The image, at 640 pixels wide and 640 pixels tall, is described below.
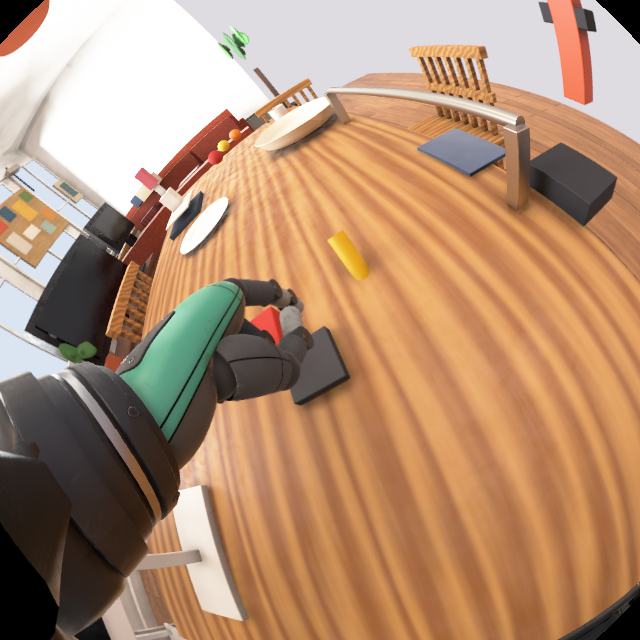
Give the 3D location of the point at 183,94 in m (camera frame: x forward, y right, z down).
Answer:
(2.634, -2.302, -3.803)

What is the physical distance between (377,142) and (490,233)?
41.1 cm

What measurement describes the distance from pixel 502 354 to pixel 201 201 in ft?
4.19

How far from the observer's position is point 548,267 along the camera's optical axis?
22.1 centimetres

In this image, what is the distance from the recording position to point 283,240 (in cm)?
51.1

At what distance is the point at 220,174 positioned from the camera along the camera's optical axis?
1.15 m

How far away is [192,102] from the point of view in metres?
2.82

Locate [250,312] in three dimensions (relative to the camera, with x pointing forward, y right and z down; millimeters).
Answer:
(463, -130, -14)

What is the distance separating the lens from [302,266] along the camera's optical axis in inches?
17.40

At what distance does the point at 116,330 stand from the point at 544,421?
1.10 metres

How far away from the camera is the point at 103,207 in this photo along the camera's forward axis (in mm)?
2091

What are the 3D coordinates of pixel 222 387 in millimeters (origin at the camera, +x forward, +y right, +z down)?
(90, -37, 26)

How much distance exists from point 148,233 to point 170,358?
3.16 m

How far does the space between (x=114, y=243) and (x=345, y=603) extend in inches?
128.01

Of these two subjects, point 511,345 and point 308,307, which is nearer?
point 511,345

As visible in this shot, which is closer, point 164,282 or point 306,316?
point 306,316

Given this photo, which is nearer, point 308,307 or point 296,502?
point 296,502

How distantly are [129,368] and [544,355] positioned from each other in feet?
1.08

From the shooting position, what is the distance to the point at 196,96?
2759 mm

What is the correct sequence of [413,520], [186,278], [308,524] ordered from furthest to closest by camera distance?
[186,278], [308,524], [413,520]

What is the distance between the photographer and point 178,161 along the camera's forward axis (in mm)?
2604

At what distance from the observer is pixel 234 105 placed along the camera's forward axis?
123.67 inches

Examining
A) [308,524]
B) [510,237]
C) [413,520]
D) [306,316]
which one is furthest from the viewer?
[306,316]
